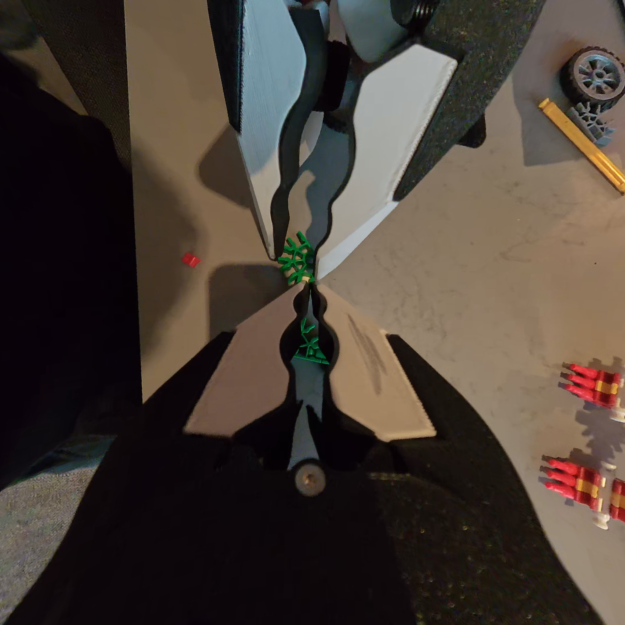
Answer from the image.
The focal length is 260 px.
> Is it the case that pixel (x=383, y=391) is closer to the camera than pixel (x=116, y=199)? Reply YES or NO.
YES.
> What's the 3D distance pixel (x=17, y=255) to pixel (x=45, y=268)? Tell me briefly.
My estimate is 1.5 centimeters.
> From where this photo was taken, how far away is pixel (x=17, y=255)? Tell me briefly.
I'd estimate 15.4 centimeters.
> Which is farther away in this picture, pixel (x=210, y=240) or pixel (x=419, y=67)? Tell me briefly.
Pixel (x=210, y=240) is deeper.
